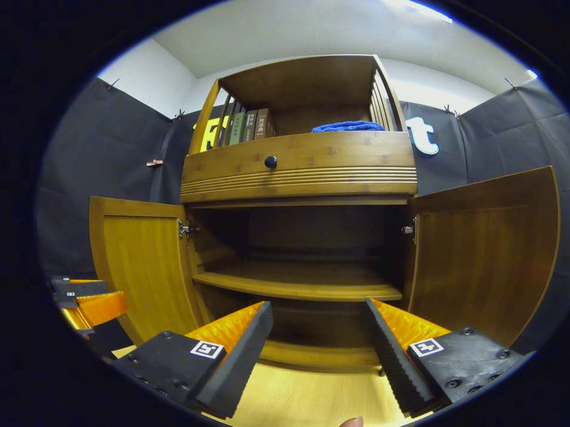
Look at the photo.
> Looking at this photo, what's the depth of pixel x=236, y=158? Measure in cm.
Maybe 40.3cm.
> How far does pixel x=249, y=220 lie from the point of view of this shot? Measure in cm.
I'd estimate 78.4cm.
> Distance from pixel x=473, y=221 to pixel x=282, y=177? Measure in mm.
Straight line: 327mm.
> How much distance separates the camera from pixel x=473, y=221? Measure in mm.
I'd say 132mm.
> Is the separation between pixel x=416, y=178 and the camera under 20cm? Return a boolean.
false
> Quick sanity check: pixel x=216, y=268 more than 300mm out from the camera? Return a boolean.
true
